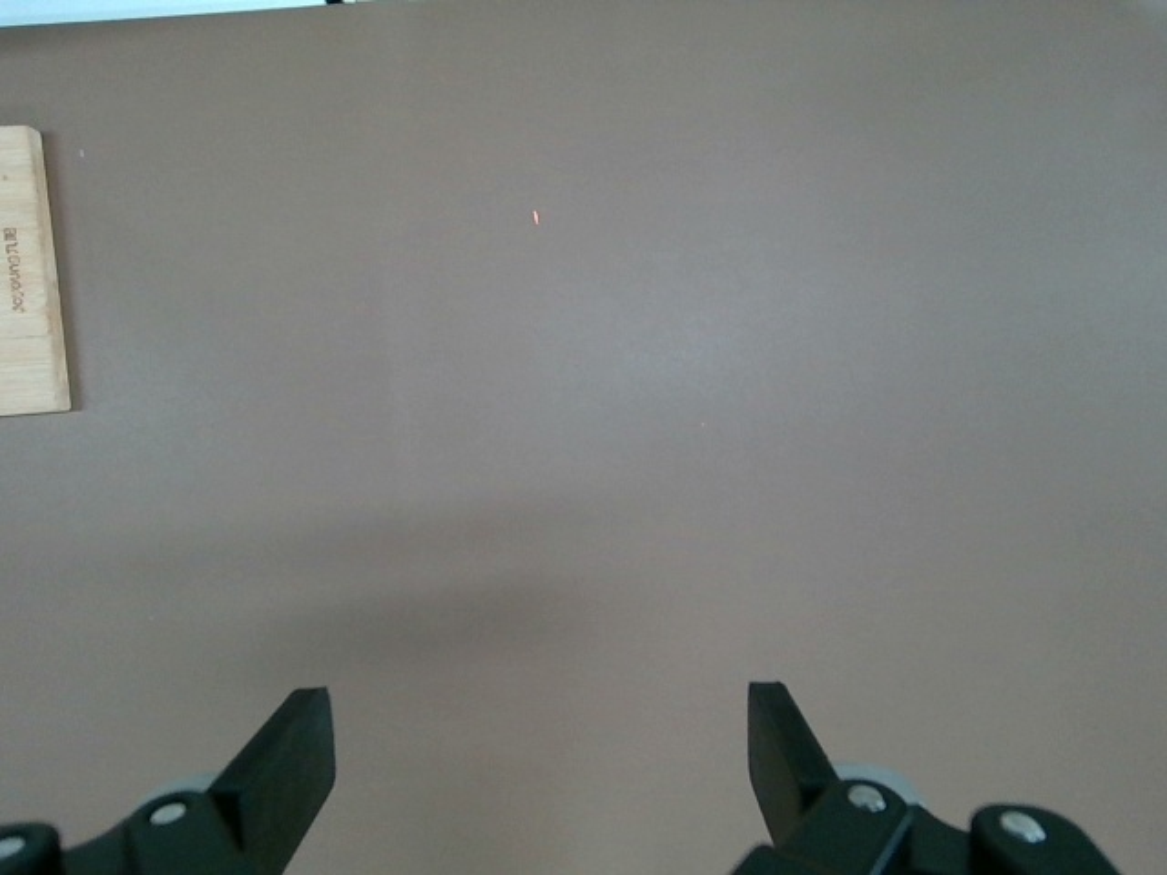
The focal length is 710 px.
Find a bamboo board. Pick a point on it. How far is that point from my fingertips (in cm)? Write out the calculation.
Where the fingertips would meet: pixel (541, 697), depth ≈ 16.4 cm
Bamboo board: pixel (28, 274), depth ≈ 58.8 cm
Forward = object depth - fingertip depth = 58.8 - 16.4 = 42.4 cm
Right of the fingertips ≈ -46.0 cm
Down from the fingertips ≈ -20.0 cm
Distance = √(forward² + right² + down²) = √(42.4² + (-46.0)² + (-20.0)²) = 65.7 cm
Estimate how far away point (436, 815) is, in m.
0.635
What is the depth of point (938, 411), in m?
0.629
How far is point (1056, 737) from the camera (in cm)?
64.5
